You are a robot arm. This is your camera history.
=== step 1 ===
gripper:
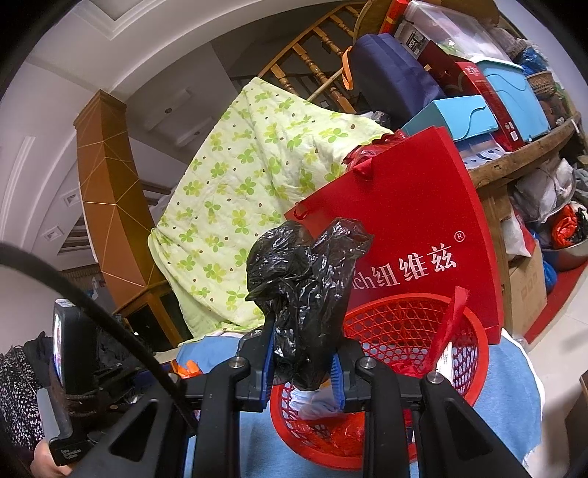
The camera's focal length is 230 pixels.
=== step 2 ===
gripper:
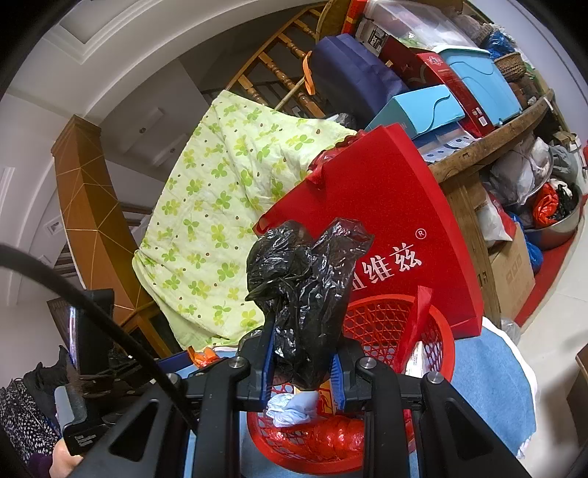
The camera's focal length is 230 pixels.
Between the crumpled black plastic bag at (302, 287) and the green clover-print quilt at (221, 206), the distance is 1205 millimeters.
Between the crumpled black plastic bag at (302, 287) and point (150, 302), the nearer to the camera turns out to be the crumpled black plastic bag at (302, 287).
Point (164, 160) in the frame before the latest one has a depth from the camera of 2804 millimeters.
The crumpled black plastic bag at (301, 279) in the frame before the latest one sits 100 millimeters from the camera.
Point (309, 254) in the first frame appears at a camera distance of 103 millimeters.
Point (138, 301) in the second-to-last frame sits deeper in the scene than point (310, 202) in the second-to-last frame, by 752 millimeters.
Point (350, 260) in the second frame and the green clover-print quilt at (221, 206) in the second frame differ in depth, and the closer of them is point (350, 260) in the second frame.
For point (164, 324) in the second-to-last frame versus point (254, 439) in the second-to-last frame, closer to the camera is point (254, 439) in the second-to-last frame.
